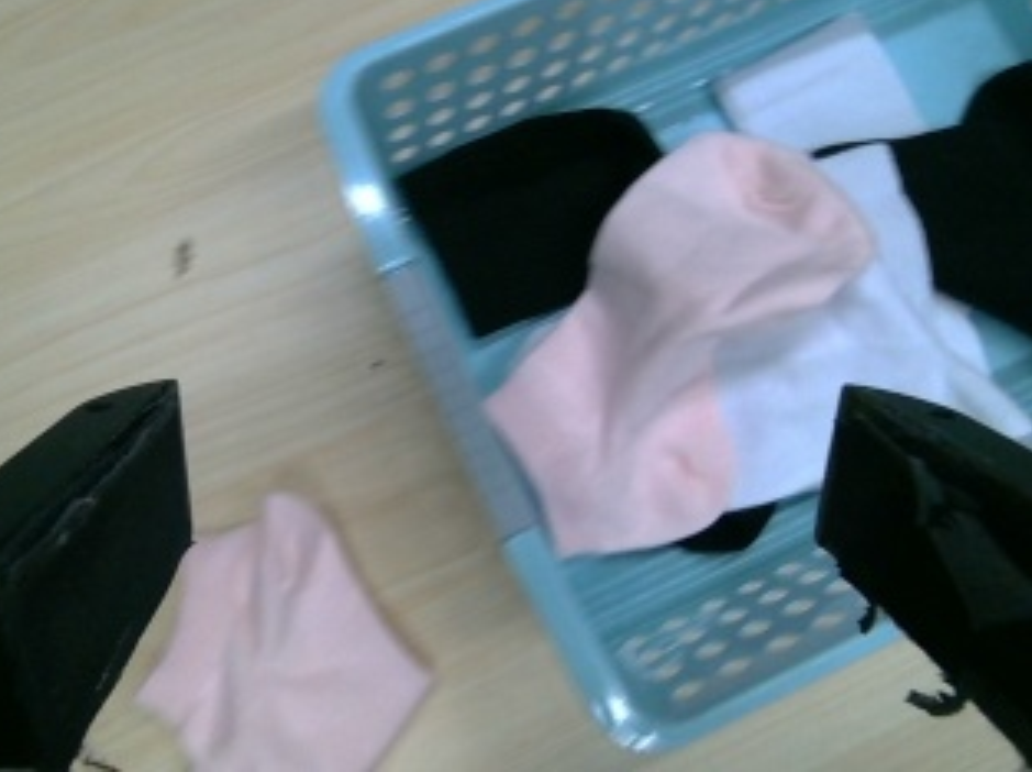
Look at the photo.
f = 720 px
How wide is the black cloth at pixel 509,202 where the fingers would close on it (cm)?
~9.4cm

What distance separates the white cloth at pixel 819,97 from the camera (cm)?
~28.9cm

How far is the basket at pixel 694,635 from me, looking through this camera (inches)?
~9.1in

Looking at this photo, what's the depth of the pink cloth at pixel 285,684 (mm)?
~265mm

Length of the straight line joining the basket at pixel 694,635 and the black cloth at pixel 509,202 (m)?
~0.169m

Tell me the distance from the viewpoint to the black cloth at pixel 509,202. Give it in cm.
~28.1cm

